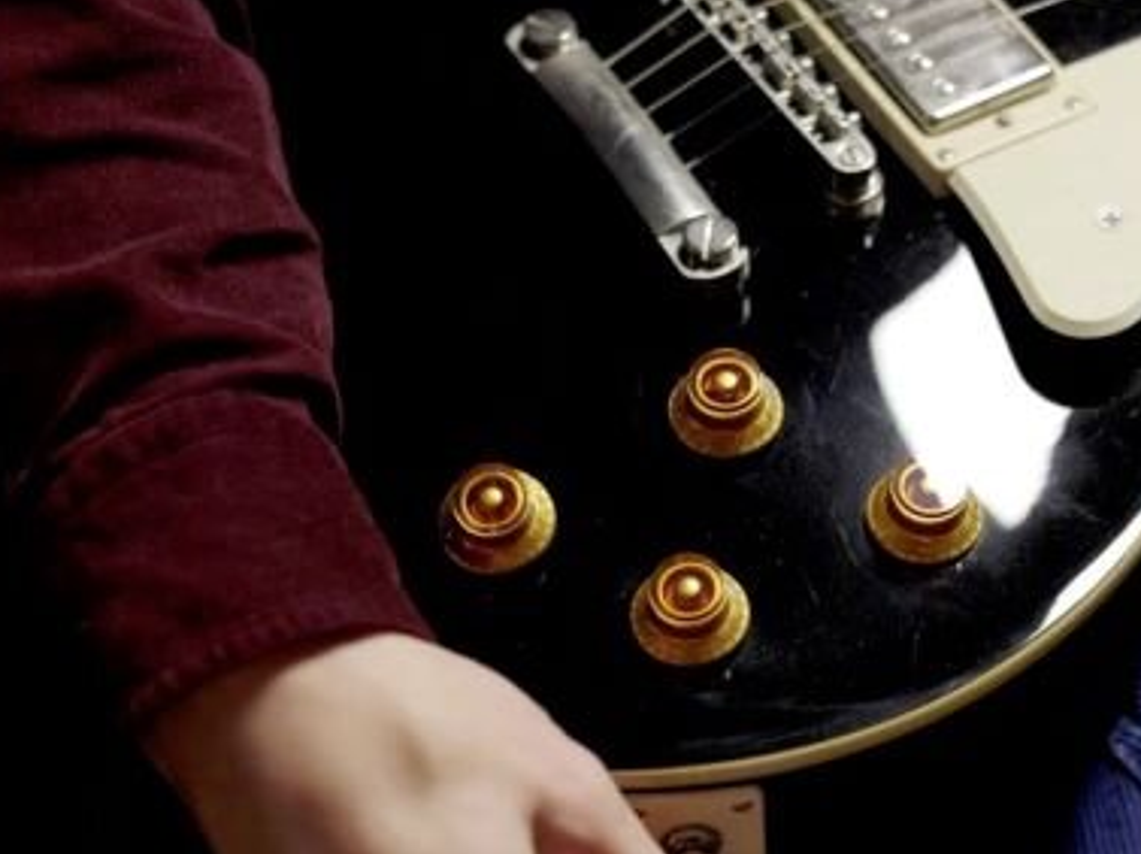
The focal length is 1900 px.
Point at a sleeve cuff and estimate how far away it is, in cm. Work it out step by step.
Position in the image: (213, 543)
Endpoints: (40, 546), (385, 546)
Size in the image = 385 − 40 = 345 px
Physical size ≈ 8.8 cm
Depth = focal length × physical size / size in the image = 1900 × 8.8 / 345 = 48.5 cm
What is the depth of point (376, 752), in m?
0.457
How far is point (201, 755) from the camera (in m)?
0.472
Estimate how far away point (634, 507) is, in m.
0.658
